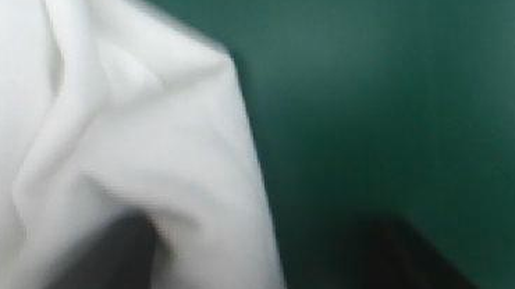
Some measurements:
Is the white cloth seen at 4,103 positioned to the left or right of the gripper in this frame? left
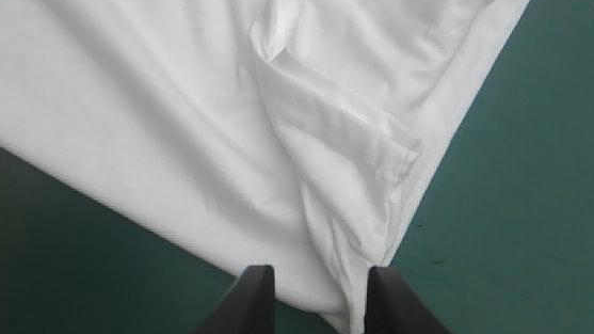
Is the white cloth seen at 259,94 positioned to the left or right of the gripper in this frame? left
